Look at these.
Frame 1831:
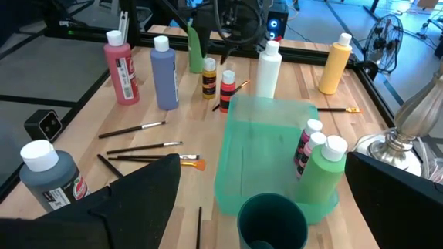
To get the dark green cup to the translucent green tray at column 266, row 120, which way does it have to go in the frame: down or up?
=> Up
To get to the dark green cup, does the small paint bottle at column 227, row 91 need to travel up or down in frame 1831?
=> Down
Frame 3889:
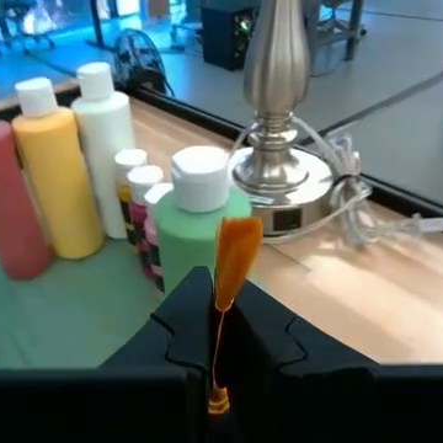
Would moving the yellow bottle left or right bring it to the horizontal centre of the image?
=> Right
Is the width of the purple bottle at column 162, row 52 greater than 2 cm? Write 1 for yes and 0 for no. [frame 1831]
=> 1
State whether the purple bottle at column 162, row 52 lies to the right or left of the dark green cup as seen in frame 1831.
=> Left
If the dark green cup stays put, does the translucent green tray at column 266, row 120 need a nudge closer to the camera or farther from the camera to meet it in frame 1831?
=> Closer
